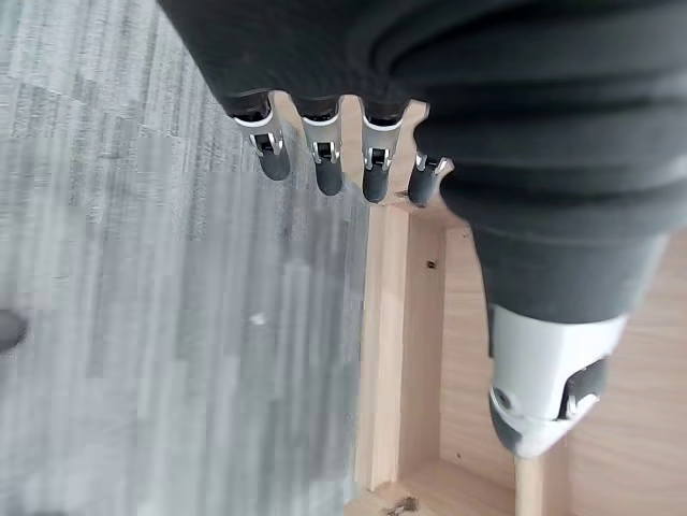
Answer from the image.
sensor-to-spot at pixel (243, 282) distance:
708 millimetres
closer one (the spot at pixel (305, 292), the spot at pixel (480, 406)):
the spot at pixel (305, 292)
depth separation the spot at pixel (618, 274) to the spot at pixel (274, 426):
696 millimetres
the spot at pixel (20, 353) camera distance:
469 millimetres
